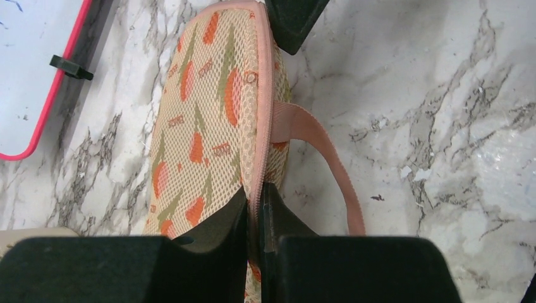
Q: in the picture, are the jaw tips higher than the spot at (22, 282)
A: yes
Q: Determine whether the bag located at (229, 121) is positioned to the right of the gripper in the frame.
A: no
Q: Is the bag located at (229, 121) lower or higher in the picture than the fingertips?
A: higher
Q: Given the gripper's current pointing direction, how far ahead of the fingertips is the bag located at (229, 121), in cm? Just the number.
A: 3.3
